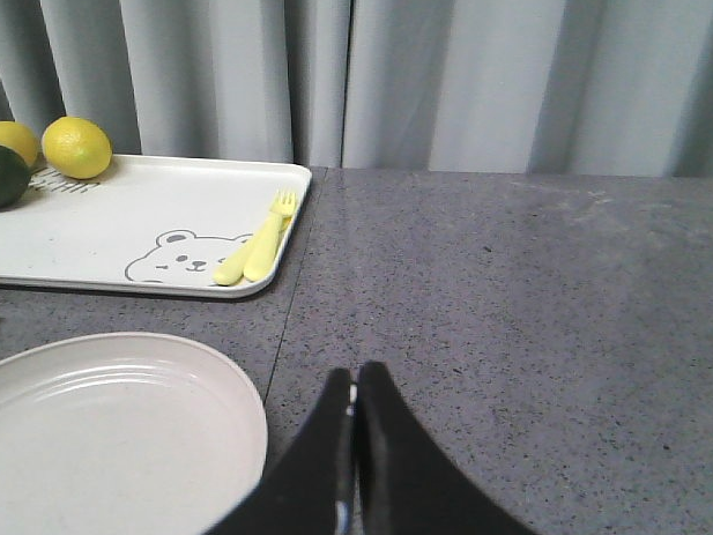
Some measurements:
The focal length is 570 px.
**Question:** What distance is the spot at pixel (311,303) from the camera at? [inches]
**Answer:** ~18 inches

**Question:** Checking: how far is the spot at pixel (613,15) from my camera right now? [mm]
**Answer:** ~617 millimeters

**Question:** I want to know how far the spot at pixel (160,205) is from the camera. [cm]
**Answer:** ~59 centimeters

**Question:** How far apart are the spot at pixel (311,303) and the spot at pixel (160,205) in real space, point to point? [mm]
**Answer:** ~236 millimeters

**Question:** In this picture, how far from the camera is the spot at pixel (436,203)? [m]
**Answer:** ~0.62 meters

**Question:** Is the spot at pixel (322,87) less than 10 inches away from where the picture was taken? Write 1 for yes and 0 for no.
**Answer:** 0

